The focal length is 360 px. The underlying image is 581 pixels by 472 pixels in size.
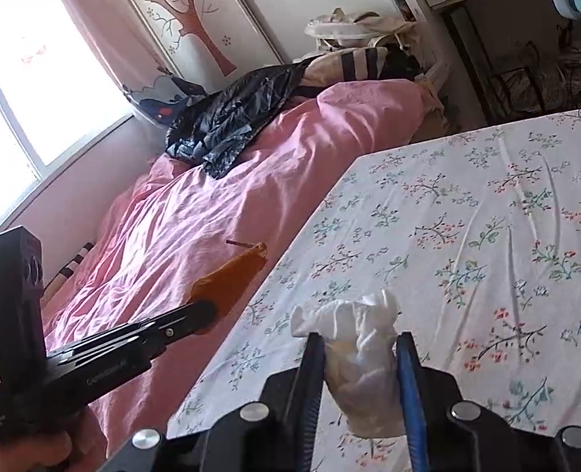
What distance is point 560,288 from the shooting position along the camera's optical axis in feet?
0.62

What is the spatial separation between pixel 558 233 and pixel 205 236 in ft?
1.43

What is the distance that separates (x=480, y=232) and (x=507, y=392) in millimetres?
160

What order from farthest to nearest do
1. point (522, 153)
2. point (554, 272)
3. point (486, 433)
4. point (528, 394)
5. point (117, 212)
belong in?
point (117, 212) > point (522, 153) > point (554, 272) > point (528, 394) > point (486, 433)

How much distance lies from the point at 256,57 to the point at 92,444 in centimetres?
158.1

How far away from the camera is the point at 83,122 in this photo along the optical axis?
148.7 cm

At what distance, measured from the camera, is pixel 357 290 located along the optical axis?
323 millimetres

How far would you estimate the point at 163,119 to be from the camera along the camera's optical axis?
142.7cm

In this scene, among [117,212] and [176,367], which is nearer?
[176,367]

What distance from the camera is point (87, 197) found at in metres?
1.44

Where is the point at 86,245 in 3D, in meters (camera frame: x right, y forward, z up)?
(-0.903, 1.396, -0.027)

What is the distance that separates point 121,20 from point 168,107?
59.2cm

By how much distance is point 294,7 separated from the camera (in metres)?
1.22

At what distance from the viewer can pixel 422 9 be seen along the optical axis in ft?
3.16

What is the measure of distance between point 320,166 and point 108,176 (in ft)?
4.32

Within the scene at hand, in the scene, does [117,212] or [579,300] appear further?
[117,212]

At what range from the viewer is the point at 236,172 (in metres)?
0.73

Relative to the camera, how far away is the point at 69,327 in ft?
2.54

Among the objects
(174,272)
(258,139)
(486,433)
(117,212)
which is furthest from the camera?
(117,212)

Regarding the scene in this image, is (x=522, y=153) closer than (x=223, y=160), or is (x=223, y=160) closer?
(x=522, y=153)

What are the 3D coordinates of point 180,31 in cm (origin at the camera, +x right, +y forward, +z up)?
(-59.8, 154.9, 102.0)

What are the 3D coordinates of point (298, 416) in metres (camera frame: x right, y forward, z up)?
(0.000, 0.076, -0.042)

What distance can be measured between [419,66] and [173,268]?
0.94 meters
